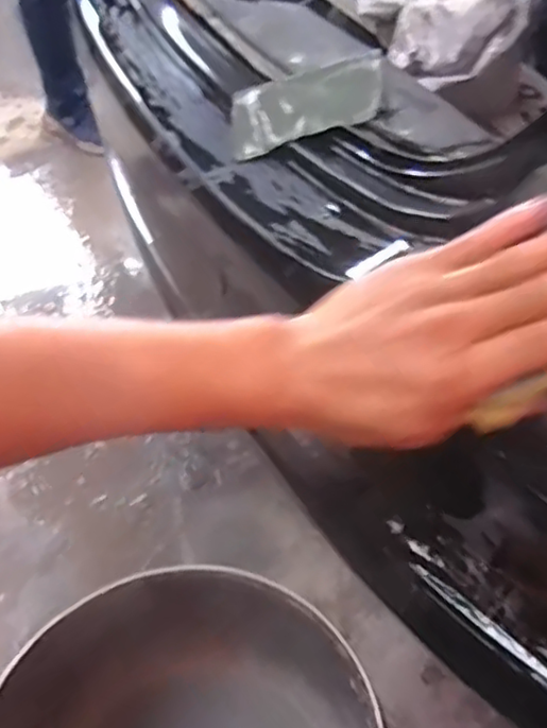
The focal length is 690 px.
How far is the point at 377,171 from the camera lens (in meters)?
0.454

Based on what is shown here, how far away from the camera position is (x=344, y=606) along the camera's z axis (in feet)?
3.109

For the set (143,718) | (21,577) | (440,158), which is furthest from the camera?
(21,577)

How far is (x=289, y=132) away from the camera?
0.503 m

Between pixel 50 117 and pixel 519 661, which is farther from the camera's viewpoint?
pixel 50 117

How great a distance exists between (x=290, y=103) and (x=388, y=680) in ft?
2.341

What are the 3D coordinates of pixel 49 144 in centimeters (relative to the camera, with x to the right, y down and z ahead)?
(-59.0, -58.0, 186.5)

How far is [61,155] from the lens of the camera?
185.2cm

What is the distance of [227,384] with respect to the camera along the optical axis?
34.3 centimetres

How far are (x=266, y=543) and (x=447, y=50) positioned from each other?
72.7 centimetres

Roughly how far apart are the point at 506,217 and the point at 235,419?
166mm

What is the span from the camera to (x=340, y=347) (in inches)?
13.11

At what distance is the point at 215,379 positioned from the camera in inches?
13.43

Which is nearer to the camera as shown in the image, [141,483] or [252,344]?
[252,344]

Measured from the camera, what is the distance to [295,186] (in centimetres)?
48.1

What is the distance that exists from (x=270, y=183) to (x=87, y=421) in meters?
0.236

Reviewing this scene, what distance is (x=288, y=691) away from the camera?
70.1 cm

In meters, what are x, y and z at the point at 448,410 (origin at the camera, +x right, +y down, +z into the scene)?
(0.082, 0.022, 0.315)

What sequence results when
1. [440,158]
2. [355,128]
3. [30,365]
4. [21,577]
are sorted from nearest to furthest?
[30,365], [440,158], [355,128], [21,577]

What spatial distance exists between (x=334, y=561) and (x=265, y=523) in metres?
0.124

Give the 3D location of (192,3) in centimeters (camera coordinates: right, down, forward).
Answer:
(-7.8, -35.2, 68.1)

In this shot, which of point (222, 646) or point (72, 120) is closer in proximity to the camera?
point (222, 646)

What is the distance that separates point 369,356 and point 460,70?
0.371m
